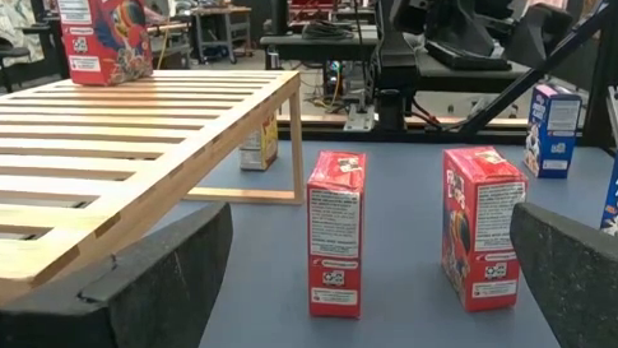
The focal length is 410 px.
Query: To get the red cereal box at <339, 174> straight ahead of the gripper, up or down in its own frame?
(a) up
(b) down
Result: b
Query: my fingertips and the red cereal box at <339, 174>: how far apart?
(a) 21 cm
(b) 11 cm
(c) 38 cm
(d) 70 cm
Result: a
